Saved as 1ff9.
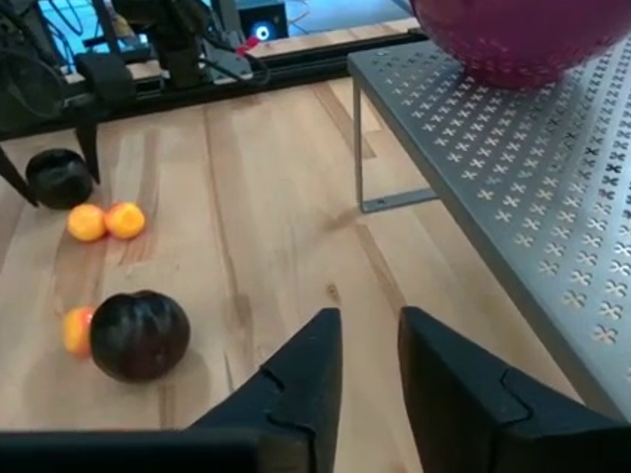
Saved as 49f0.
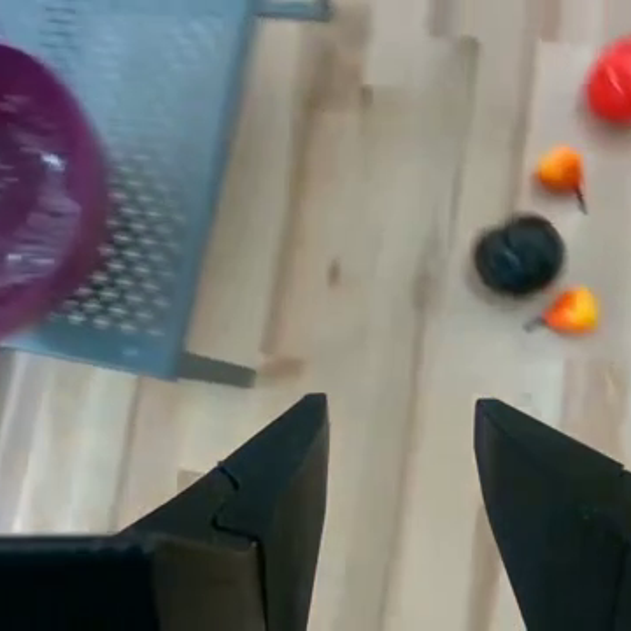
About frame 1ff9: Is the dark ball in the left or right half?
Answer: left
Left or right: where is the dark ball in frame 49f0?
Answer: right
